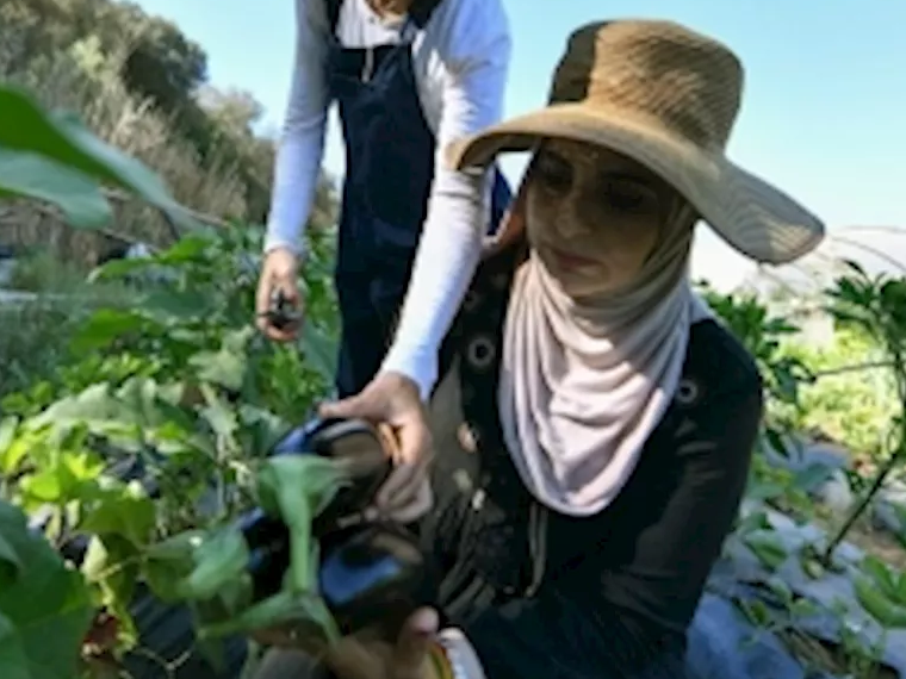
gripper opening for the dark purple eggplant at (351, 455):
0.09 m.
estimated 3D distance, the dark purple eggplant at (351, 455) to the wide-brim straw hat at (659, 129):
0.57 m.
